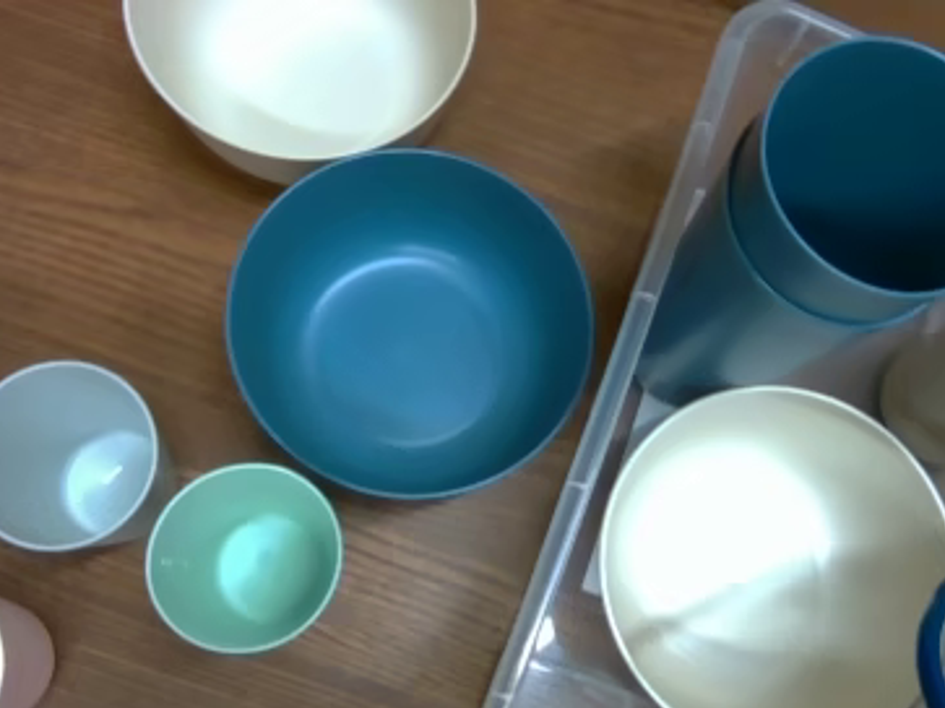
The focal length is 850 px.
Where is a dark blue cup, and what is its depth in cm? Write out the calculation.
Position in the image: (876, 170)
Edges: (811, 55), (932, 297)
Size in pixels = sqrt((932 - 811)^2 + (297 - 55)^2) = 271 px
True size ≈ 9.7 cm
Depth = focal length * true size / size in pixels = 850 * 9.7 / 271 = 30.4 cm
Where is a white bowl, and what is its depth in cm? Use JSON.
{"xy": [303, 81], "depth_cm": 46.9}
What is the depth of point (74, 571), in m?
0.409
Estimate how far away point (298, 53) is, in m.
0.471
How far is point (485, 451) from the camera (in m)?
0.430
